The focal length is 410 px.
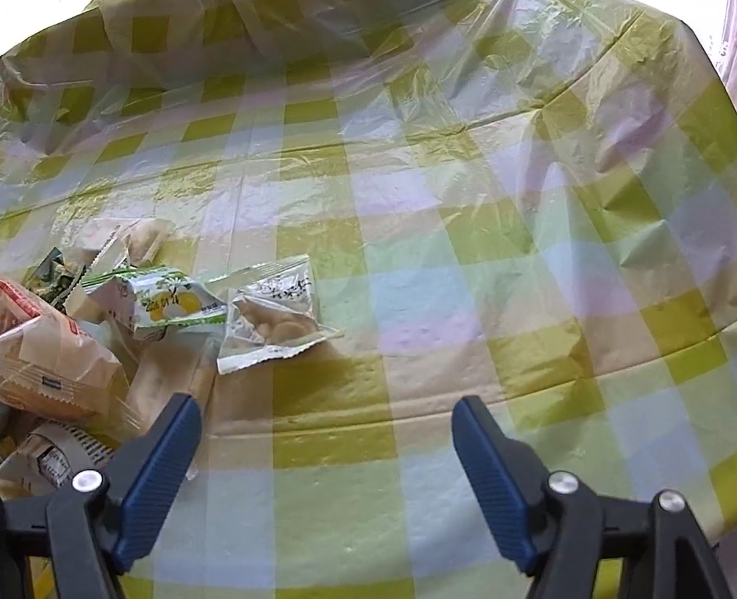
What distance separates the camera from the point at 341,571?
0.140m

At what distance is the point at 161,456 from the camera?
8.0cm

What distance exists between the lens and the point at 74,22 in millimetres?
362

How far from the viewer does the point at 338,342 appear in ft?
0.699

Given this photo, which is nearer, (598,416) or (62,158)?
(598,416)

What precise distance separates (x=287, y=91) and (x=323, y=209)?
24.8cm

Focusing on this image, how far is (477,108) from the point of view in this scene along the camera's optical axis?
34.8 centimetres

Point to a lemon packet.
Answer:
(162,305)

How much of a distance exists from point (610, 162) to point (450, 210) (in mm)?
143

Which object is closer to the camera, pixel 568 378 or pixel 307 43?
pixel 568 378

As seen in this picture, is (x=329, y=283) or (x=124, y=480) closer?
(x=124, y=480)

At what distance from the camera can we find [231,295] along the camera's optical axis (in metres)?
0.211

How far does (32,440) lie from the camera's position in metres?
0.128

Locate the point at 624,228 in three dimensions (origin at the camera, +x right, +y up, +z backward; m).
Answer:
(0.186, 0.050, -0.252)

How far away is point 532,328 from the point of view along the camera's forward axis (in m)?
0.213

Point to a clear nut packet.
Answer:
(272,315)

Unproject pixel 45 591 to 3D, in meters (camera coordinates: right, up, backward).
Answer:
(-0.135, -0.130, -0.100)

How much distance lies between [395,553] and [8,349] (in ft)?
0.563

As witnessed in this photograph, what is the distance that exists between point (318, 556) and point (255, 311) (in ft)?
0.399
